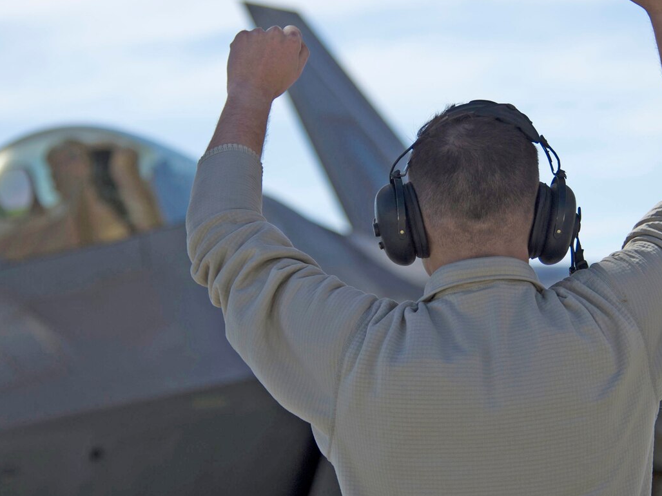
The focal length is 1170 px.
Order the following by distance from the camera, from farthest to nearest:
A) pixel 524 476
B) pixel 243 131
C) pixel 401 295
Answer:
pixel 401 295, pixel 243 131, pixel 524 476

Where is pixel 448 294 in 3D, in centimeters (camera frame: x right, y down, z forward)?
(15, 6, 151)

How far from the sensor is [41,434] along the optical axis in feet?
13.8

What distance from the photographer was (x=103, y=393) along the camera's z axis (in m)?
4.39

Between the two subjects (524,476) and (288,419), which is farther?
(288,419)

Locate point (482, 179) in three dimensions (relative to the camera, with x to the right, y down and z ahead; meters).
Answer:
(0.20, -0.09, 1.53)

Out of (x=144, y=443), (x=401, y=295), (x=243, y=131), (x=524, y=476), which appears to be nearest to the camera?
(x=524, y=476)

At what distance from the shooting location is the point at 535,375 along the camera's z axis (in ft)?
4.58

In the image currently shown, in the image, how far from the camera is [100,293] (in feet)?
15.7

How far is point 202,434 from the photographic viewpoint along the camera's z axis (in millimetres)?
4719

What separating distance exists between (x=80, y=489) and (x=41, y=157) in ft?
4.92

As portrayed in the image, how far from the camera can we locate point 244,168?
164 cm

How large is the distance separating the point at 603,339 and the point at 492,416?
0.17 meters

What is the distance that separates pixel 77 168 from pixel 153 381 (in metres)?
1.11

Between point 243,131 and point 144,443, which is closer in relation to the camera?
point 243,131

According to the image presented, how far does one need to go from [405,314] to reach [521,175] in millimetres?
247

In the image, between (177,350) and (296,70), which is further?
(177,350)

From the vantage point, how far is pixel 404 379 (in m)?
1.40

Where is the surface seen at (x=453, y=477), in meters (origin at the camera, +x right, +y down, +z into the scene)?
(0.15, 0.28, 1.41)

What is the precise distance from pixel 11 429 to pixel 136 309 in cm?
81

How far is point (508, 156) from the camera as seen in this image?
1.54 m

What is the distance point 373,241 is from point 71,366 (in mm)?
2474

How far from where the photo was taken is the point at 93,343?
455 centimetres
